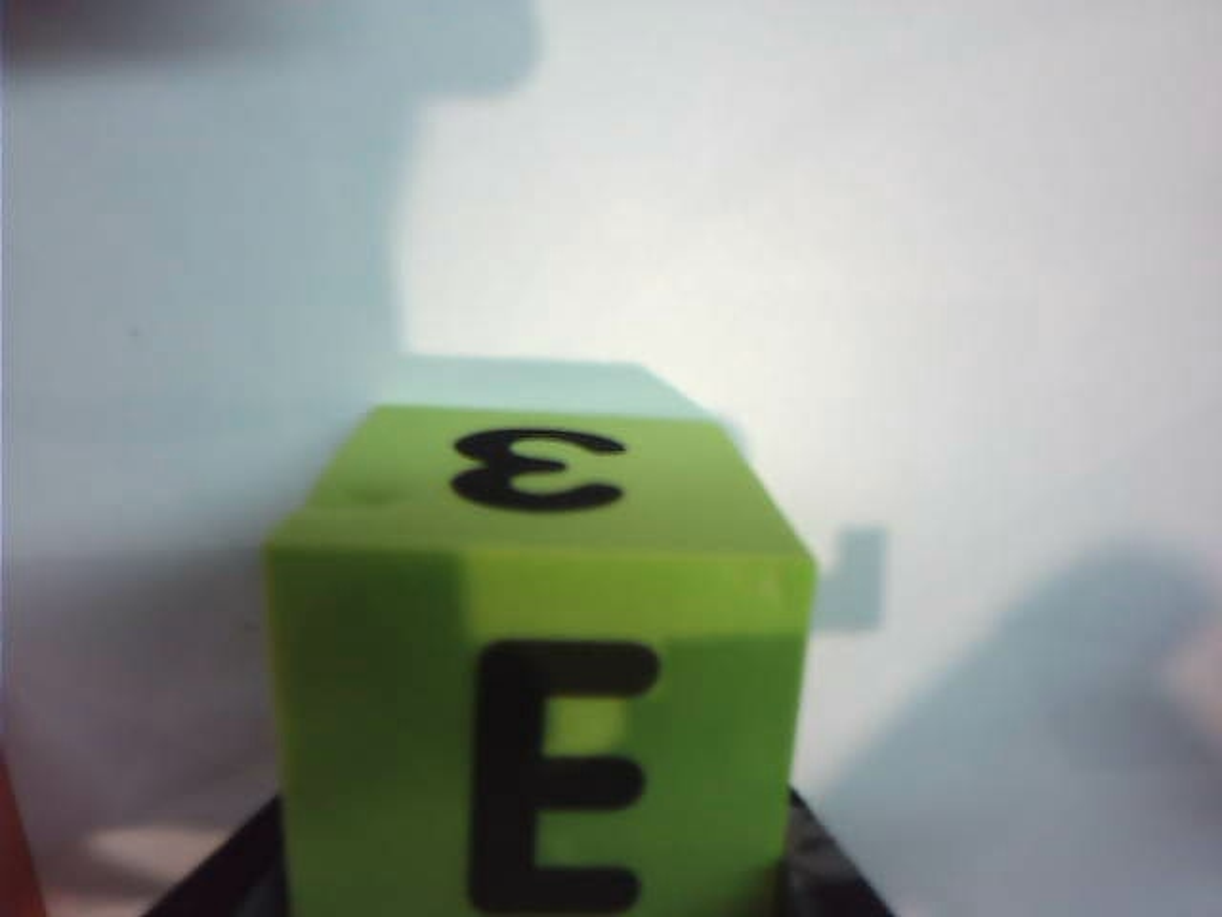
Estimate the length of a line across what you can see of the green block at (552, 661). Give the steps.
Real span ≈ 4.7 cm
Opposite edges: (273, 661), (800, 661)
Apparent span = 800 - 273 = 527 px
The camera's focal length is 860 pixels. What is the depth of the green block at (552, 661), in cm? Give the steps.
Depth = focal length × real span / apparent span = 860 × 4.7 / 527 = 7.7 cm
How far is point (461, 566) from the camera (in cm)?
7.4
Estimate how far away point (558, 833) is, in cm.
8.2
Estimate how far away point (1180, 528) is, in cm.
14.1
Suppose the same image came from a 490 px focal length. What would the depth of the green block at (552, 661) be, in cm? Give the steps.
Depth = focal length × real span / apparent span = 490 × 4.7 / 527 = 4.4 cm
